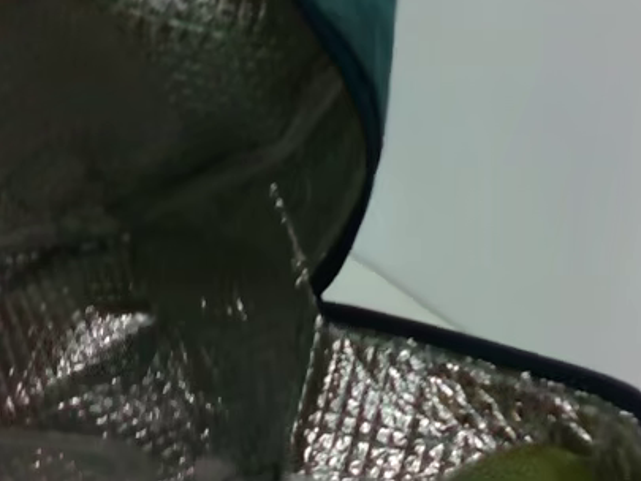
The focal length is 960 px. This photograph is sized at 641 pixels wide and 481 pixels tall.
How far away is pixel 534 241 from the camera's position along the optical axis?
0.411 m

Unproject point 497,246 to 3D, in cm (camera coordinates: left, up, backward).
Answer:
(-8.0, -0.2, -43.1)

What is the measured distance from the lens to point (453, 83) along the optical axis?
418mm

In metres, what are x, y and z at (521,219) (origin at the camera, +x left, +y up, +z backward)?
(-0.087, 0.009, -0.413)

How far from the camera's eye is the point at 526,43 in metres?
0.378

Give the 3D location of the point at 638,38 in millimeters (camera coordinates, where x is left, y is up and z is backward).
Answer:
(-112, 71, -337)

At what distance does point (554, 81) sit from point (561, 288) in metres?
0.090

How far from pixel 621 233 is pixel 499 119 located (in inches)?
2.80

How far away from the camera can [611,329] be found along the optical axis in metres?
0.392

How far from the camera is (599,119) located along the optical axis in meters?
0.361

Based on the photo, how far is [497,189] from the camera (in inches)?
16.48

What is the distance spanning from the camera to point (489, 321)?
44.9 centimetres

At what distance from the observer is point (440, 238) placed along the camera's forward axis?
18.23 inches

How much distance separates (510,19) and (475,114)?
4.7 cm

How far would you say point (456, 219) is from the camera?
448 mm
